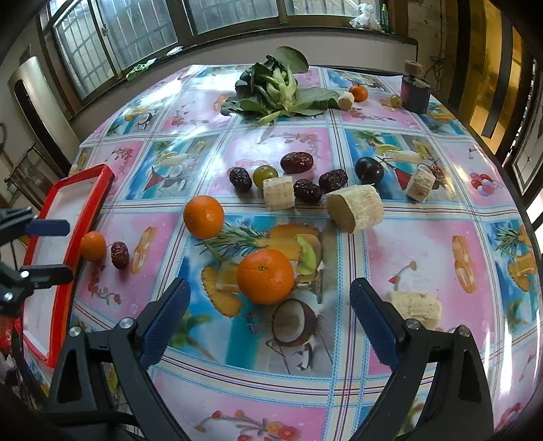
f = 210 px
1. distance camera the point at (97,242)
(in cm) Tell me briefly.
Somewhere near 16.5 centimetres.
2. Give me the depth of the point at (318,178). (in cm) Tell me briefly.
Its depth is about 18.5 centimetres.
3. How far away does the point at (440,280) sit from the point where this was shot? (in cm) Tell me briefly.
The depth is 11.2 centimetres.
4. Is the point at (189,329) more than 7 centimetres from where the picture was taken?
yes
5. Guess how far the point at (404,215) is from the lens. (in cm) Tell me briefly.
Estimated at 14.9 centimetres.
6. What distance is the point at (97,191) from the camera at? (in cm) Tell me briefly.
It's roughly 20.3 centimetres from the lens.
7. The point at (339,166) closer than 30 centimetres to the lens?
yes
8. How far do you reckon the point at (339,166) is from the point at (404,215)? (in cm) Tell me briefly.
My estimate is 7.9 centimetres.
